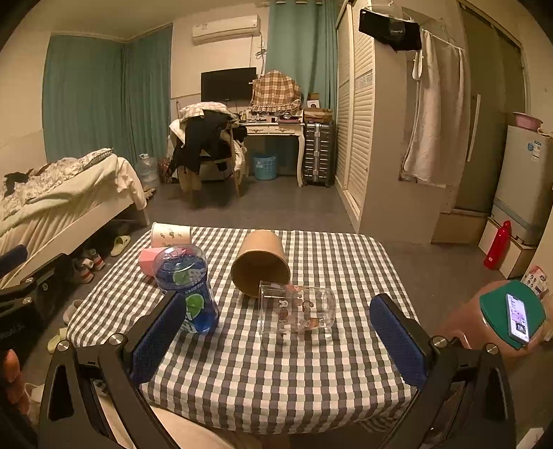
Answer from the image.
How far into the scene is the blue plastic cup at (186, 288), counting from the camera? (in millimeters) 236 mm or so.
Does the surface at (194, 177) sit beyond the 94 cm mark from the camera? yes
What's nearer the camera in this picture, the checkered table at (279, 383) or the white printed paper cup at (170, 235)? Closer: the checkered table
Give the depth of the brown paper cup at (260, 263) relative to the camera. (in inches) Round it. I'd estimate 14 in.
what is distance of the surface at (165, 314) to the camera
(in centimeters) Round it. I'd estimate 8 cm.
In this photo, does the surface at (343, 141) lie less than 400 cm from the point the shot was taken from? yes
